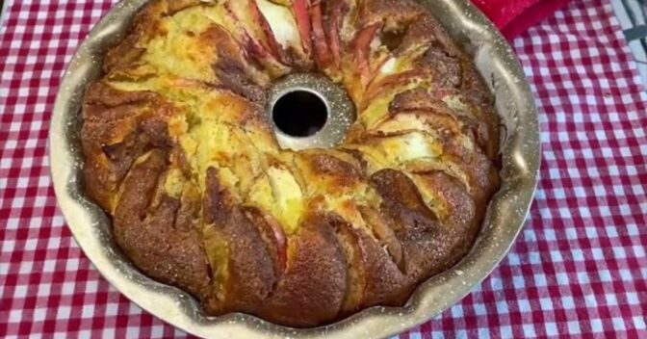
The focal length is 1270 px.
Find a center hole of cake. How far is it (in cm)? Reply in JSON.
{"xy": [299, 113], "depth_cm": 70.5}
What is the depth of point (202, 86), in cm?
65.0
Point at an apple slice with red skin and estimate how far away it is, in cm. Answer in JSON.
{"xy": [270, 236], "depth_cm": 61.3}
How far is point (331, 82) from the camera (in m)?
0.70
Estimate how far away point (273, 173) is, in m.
0.63
